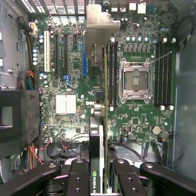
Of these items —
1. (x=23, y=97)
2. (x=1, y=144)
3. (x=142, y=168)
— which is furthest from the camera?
(x=23, y=97)

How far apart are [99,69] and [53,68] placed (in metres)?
0.102

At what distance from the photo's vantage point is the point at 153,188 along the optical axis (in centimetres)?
9.6

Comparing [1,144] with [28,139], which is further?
[28,139]

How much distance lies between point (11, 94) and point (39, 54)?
150mm

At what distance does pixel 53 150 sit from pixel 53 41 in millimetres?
249

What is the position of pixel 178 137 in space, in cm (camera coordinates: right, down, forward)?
(17.9, 8.8, 36.5)

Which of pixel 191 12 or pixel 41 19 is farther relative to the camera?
pixel 41 19

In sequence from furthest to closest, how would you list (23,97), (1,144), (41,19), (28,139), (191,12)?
(41,19) → (191,12) → (28,139) → (23,97) → (1,144)

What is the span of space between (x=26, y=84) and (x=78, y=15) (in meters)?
0.190

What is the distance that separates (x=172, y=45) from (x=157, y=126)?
184 mm

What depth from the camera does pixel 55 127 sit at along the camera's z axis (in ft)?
1.191

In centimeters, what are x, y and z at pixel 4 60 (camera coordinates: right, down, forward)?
(-14.6, -5.9, 24.4)

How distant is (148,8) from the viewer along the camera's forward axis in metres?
0.355

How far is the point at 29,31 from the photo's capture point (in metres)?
0.304

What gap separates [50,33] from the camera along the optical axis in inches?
13.57

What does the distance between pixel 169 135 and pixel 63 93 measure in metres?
0.262

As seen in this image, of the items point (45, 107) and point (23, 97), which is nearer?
point (23, 97)

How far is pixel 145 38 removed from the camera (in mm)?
359

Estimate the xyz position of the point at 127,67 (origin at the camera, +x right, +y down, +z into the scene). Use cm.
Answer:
(6.6, -6.8, 36.4)

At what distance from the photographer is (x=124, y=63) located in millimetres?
363

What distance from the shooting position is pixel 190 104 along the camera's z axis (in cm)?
32.5

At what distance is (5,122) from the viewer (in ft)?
0.744
